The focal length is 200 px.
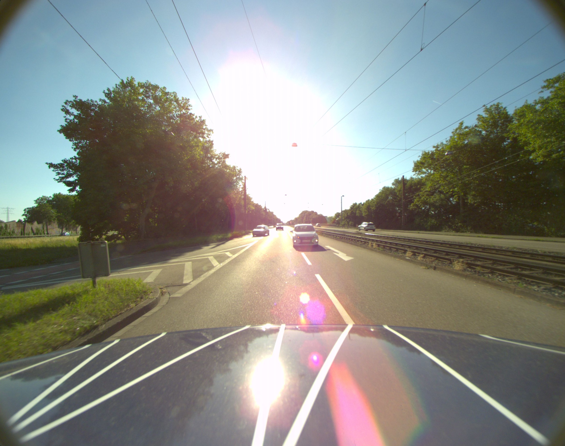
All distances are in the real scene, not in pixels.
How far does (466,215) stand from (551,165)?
10.6 meters

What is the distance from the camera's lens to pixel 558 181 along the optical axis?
64.5 ft

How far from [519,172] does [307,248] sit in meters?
26.7

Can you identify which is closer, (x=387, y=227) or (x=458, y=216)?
(x=458, y=216)

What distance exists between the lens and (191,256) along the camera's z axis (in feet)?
36.7

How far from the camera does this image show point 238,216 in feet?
172

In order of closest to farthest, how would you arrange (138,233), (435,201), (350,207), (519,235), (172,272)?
(172,272) < (138,233) < (519,235) < (435,201) < (350,207)

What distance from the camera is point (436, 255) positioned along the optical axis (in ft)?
31.3

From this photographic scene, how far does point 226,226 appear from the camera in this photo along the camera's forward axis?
171 ft

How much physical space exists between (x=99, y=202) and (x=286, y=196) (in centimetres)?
3711

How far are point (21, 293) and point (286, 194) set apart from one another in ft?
145

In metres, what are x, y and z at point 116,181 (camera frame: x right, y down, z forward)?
(-15.84, -4.10, 18.80)

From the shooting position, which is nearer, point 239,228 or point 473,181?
point 473,181

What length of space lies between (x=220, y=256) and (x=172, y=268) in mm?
2802

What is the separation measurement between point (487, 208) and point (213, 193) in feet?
122

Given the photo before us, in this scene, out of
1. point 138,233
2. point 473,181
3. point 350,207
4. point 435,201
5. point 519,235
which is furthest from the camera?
point 350,207

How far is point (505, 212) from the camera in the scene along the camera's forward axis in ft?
76.9

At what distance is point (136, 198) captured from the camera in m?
20.5

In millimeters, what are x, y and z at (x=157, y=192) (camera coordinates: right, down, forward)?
(-14873, -3901, 23425)

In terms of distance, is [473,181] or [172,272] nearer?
[172,272]

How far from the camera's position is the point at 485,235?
23.5 meters

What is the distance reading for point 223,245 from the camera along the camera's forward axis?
1685 centimetres

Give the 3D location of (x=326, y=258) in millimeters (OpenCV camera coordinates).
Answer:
(1973, 1542, 9126)
